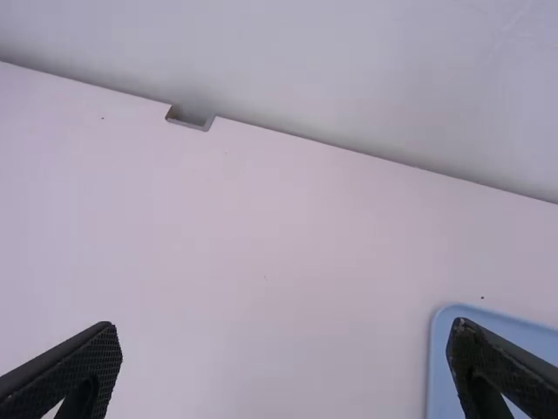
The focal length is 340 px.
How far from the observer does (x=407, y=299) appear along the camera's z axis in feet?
1.252

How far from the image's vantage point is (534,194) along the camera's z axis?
0.488 m

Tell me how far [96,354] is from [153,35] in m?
0.443

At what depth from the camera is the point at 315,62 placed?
0.401m

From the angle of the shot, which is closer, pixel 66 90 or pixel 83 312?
pixel 83 312

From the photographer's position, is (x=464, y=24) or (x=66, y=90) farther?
(x=66, y=90)

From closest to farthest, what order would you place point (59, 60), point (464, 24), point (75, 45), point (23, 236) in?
point (464, 24) < point (23, 236) < point (75, 45) < point (59, 60)

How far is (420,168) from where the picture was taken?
19.84 inches

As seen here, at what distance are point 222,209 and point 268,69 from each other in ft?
0.604

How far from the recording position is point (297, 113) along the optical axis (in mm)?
474

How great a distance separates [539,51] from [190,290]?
1.387 feet

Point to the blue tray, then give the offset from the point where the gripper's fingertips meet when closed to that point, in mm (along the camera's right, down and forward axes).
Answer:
(442,376), offset (164, 131, 250)

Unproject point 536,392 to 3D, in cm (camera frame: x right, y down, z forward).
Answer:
(4.7, 3.3, 6.3)

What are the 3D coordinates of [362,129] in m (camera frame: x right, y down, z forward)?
(0.113, -0.115, 0.470)

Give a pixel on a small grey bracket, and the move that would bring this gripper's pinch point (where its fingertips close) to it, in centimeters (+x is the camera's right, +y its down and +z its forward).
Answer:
(193,125), offset (-12.1, -15.7, 37.6)

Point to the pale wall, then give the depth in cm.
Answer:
(349, 78), 40.9 cm

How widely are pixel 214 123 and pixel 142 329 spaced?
28.2 cm

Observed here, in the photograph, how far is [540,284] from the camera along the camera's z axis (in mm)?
405

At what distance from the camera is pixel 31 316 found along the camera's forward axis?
1.113ft

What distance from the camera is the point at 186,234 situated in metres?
0.396
